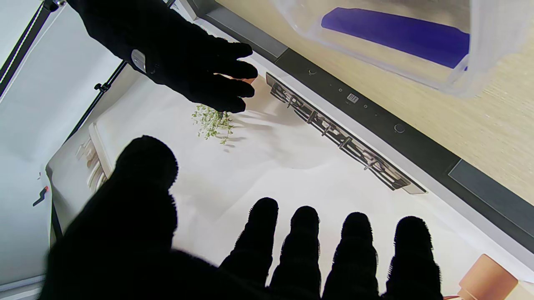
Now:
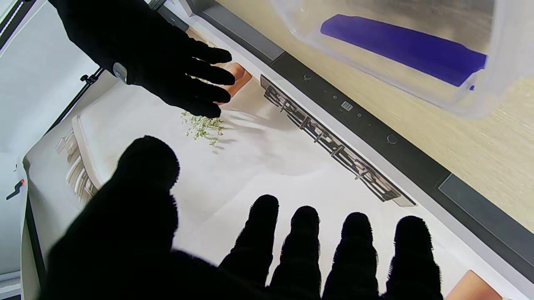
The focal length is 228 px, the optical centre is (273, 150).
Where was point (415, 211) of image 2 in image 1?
[426, 198]
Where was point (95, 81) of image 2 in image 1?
[108, 88]
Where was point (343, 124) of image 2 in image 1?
[350, 116]
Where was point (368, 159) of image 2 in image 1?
[376, 149]
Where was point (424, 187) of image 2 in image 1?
[434, 174]
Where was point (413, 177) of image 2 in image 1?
[423, 165]
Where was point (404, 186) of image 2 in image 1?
[413, 174]
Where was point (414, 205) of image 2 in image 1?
[425, 192]
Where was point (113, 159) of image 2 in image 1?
hidden
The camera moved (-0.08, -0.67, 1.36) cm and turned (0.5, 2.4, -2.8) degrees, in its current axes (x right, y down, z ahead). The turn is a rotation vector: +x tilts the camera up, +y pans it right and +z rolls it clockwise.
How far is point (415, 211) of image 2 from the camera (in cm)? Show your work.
In image 1: (426, 198)
Lens distortion: small
Without the rotation = (426, 198) rotated by (-0.5, -2.4, 2.8) degrees = (410, 206)
Shift in x = 410 - 415 = -5 px, too small to triangulate
Depth ≈ 46.6 cm
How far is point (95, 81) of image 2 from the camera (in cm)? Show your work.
In image 1: (108, 88)
Lens distortion: small
Without the rotation = (108, 88) rotated by (-0.5, -2.4, 2.8) degrees = (97, 80)
Shift in x = 97 - 95 = 2 px, too small to triangulate
Depth ≈ 99.5 cm
